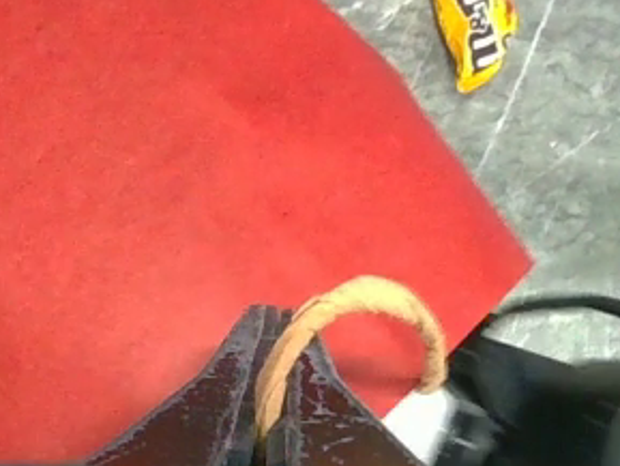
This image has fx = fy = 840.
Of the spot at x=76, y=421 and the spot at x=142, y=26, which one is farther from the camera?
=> spot at x=142, y=26
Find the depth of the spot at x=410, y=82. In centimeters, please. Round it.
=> 51
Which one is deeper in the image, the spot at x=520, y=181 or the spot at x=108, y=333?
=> spot at x=520, y=181
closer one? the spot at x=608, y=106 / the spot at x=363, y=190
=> spot at x=363, y=190
